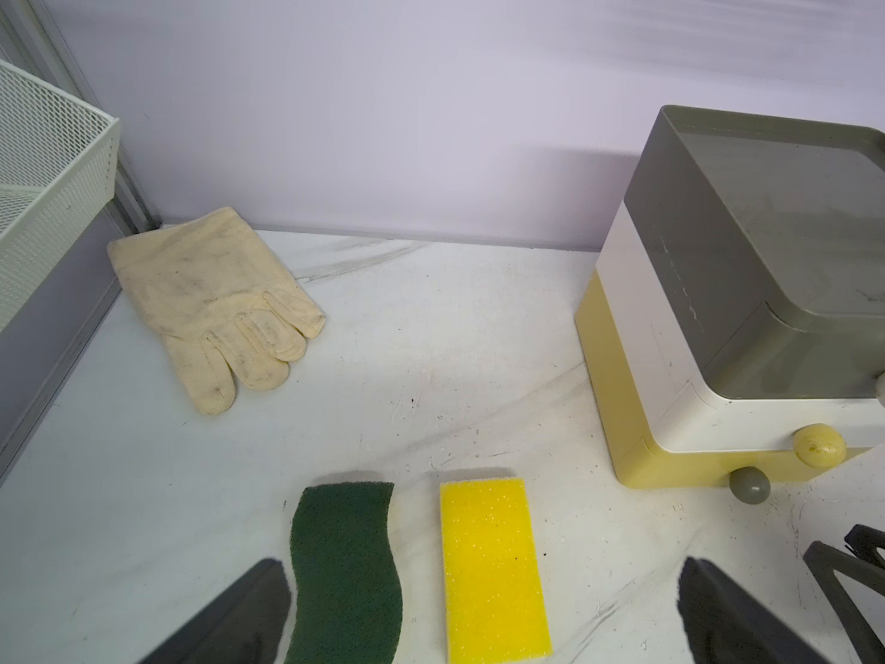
Q: Judging by the image, how wide do you think the yellow sponge near (495,606) is in mm? A rough figure will do.
A: 66 mm
Q: Do you think the cream glove near (228,310) or the yellow sponge near (495,606) is closer to the camera?
A: the yellow sponge
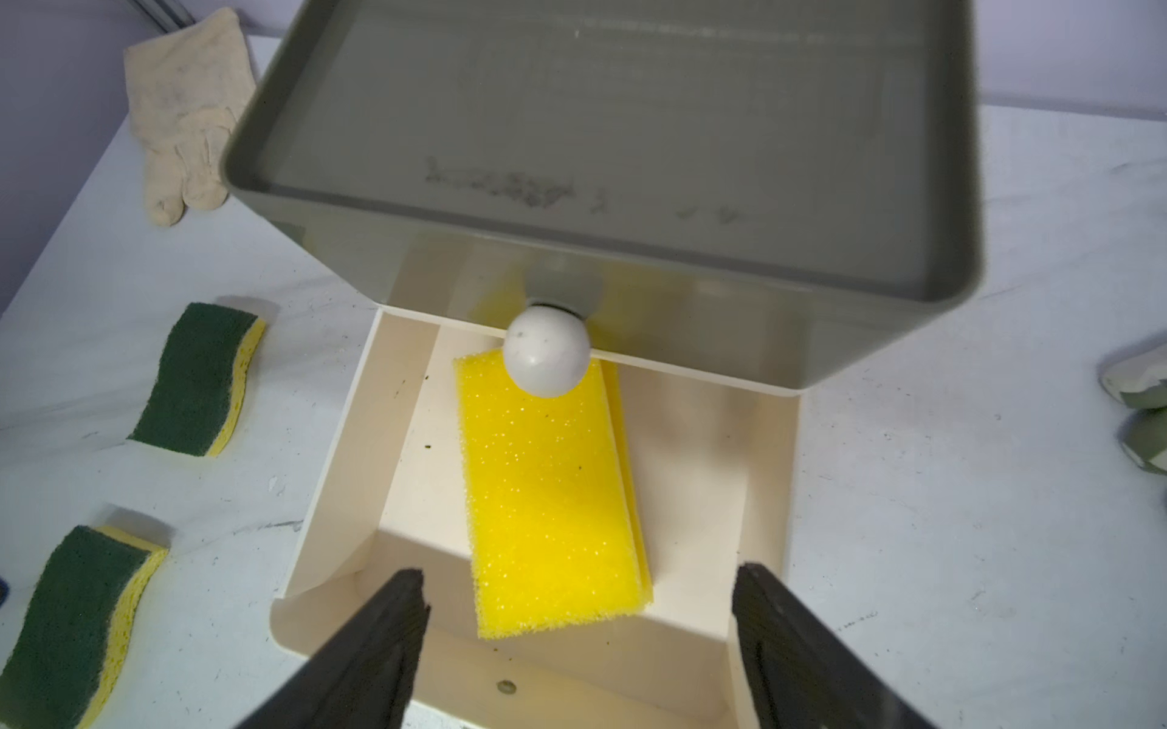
Q: Judging by the image, how wide do you think the green-topped sponge near (196,398) is in mm? A rough figure will do.
A: 72 mm
